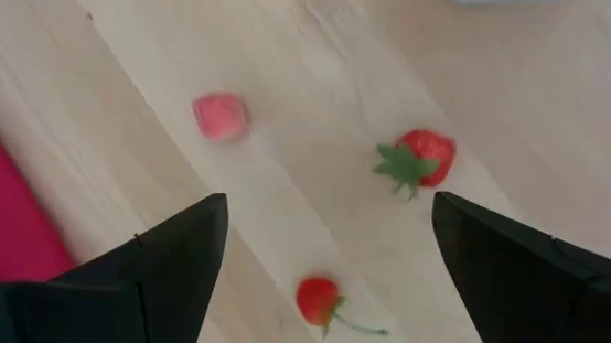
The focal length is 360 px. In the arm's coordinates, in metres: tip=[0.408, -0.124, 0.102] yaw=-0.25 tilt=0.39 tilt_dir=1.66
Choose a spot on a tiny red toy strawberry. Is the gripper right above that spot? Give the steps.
Tiny red toy strawberry: pixel (417, 164)
Spot straight below the gripper: (336, 179)
Error right in the image ≈ 0.042 m
Error up in the image ≈ 0.011 m
Image right, in the arm's axes = (cos(yaw), sin(yaw)) = (cos(-0.25), sin(-0.25)) = (0.969, -0.247)
Image up, in the arm's axes = (-sin(yaw), cos(yaw)) = (0.247, 0.969)
Move = error right × image right + error up × image up = 0.042 × (0.969, -0.247) + 0.011 × (0.247, 0.969) = (0.043, 0.000) m
Target = tip + move = (0.408, -0.124) + (0.043, 0.000) = (0.451, -0.124) m
Distance to move = √(0.043² + 0.000²) = 0.043 m
Lined up (within 0.02 m)? 0.043 ≥ 0.02, so no
